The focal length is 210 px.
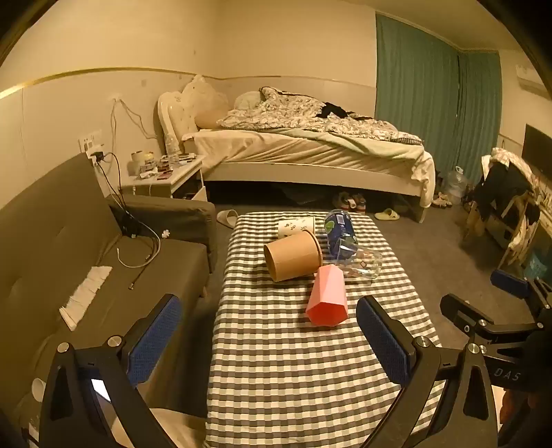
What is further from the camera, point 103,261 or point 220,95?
point 220,95

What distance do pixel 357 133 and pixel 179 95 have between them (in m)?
1.41

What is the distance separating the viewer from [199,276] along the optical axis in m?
0.80

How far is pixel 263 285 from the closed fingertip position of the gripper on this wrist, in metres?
0.27

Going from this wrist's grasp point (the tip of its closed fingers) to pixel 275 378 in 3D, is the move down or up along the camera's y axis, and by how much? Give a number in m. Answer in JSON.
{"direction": "down", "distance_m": 0.167}

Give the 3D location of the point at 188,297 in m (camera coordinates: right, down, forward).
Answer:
(-0.273, 0.211, 0.670)

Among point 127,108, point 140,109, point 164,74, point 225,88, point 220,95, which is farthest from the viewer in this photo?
point 225,88

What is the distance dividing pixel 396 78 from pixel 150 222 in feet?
11.03

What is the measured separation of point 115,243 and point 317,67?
9.445 ft

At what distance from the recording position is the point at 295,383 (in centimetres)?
24.5

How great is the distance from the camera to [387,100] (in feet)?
7.18

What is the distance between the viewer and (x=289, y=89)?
2.29m

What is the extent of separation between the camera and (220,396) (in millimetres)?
225

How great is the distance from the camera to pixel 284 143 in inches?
52.77

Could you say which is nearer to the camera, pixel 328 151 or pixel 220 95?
pixel 328 151

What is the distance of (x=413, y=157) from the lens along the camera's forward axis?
1.18 meters

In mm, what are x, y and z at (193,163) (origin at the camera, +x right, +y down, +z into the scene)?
(-459, -446, 1192)

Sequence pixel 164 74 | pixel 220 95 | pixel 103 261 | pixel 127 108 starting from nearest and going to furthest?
pixel 103 261 → pixel 127 108 → pixel 164 74 → pixel 220 95

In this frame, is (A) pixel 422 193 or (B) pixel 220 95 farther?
(B) pixel 220 95

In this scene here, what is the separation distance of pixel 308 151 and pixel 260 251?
1104 millimetres

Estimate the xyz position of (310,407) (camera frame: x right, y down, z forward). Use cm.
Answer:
(5.8, 23.1, 21.3)

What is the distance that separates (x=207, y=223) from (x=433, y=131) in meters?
3.52

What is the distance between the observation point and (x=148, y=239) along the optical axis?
2.724ft

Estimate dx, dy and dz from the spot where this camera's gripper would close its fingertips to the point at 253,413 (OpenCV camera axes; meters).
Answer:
(-0.019, 0.200, 0.077)

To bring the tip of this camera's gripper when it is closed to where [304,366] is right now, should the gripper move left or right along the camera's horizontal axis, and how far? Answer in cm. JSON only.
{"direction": "right", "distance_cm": 5.4}

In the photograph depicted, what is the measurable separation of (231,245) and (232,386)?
322 millimetres

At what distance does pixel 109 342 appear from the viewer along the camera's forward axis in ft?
0.20
